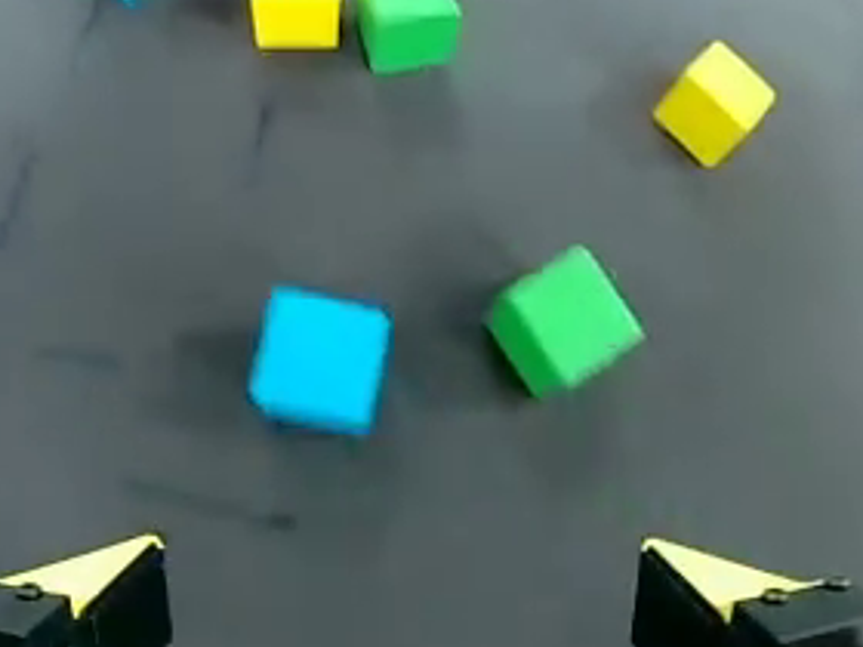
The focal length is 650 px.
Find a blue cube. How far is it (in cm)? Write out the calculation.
Location: (319, 362)
Edges: (305, 426), (333, 300)
Span in pixels = √((333 − 305)² + (426 − 300)²) = 129 px
True span ≈ 3.4 cm
Distance = focal length × true span ÷ span in pixels = 650 × 3.4 ÷ 129 = 17.1 cm
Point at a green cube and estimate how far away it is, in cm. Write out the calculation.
Location: (559, 321)
Edges: (530, 275), (594, 370)
Span in pixels = √((594 − 530)² + (370 − 275)²) = 115 px
True span ≈ 3.2 cm
Distance = focal length × true span ÷ span in pixels = 650 × 3.2 ÷ 115 = 18.1 cm
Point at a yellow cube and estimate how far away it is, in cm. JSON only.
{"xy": [716, 100], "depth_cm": 20.4}
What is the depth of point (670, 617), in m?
0.082
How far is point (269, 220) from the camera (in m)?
0.206
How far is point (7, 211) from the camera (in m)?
0.197
